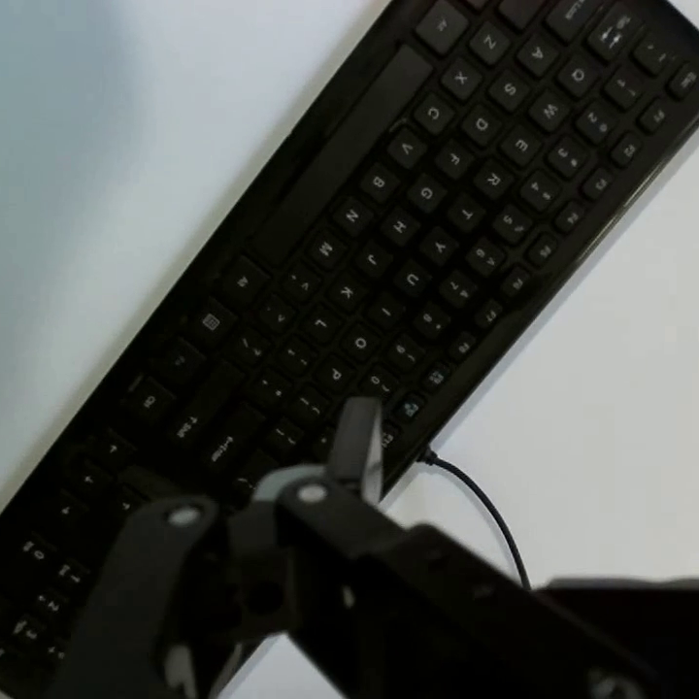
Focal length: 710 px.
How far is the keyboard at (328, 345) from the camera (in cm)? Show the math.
Real size ≈ 13.4 cm
Edges: (207, 243), (433, 435)
Size in the image = √((433 - 207)² + (435 - 243)²) = 297 px
Depth = focal length · real size / size in the image = 710 · 13.4 / 297 = 32.0 cm
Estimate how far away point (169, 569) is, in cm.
9.6
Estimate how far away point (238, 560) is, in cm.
11.0
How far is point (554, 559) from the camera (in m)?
0.364
